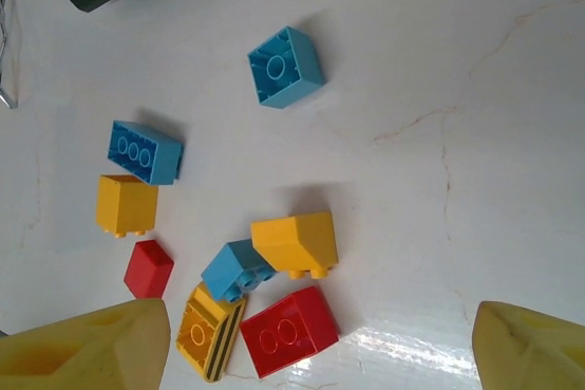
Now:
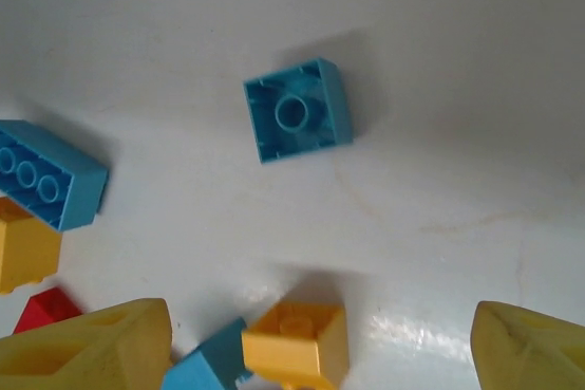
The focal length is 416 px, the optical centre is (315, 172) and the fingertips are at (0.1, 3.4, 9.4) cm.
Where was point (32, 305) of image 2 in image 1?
[137, 250]
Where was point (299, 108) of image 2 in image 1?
[280, 63]
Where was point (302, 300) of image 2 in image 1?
[301, 211]
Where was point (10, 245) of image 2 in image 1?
[122, 199]
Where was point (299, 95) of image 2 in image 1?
[279, 54]
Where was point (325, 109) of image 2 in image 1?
[293, 59]
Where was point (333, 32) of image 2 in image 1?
[306, 15]
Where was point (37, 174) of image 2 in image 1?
[138, 150]
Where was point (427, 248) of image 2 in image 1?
[380, 153]
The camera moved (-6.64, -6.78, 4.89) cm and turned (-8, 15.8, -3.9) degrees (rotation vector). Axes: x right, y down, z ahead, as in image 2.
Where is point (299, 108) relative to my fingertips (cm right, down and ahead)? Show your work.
In image 1: (280, 63)
Lens distortion: small
With the camera's turn undone = (280, 63) rotated by (8, -15.8, 3.9) degrees = (164, -18)
Shift in x = 164 − 299 = -135 px
Pixels from centre = 164 − 315 = -151 px
Depth = (focal length × move right − pixels from centre × move ahead) / shift = (416 × (-6.64) − (-151) × 4.89) / (-135) = (-2762.24 − (-738.39)) / (-135) = -2023.85 / (-135) = 15.0 cm
Right of the camera = (x − centre x) × depth / focal length = (299 − 315) × 15.0 / 416 = -0.6 cm
Down from the camera = (y − centre y) × depth / focal length = (108 − 172) × 15.0 / 416 = -2.3 cm
Offset = (right, down, depth) − fingertips = (-0.6, -2.3, 15.0) − (0.1, 3.4, 9.4) = (-0.7, -5.7, 5.6) cm
Would closing now pinch that exact spot? no
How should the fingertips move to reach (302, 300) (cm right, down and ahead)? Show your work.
In image 1: (301, 211)
Lens distortion: small
With the camera's turn undone = (301, 211) rotated by (8, -15.8, 3.9) degrees = (181, 148)
Shift in y = 148 − 300 = -152 px
Pixels from centre = 148 − 172 = -24 px
Depth = (focal length × move down − pixels from centre × move ahead) / shift = (416 × (-6.78) − (-24) × 4.89) / (-152) = (-2820.48 − (-117.36)) / (-152) = -2703.12 / (-152) = 17.8 cm
Right of the camera = (x − centre x) × depth / focal length = (302 − 315) × 17.8 / 416 = -0.6 cm
Down from the camera = (y − centre y) × depth / focal length = (300 − 172) × 17.8 / 416 = 5.5 cm
Offset = (right, down, depth) − fingertips = (-0.6, 5.5, 17.8) − (0.1, 3.4, 9.4) = (-0.7, 2.1, 8.4) cm
Would closing now pinch that exact spot? no
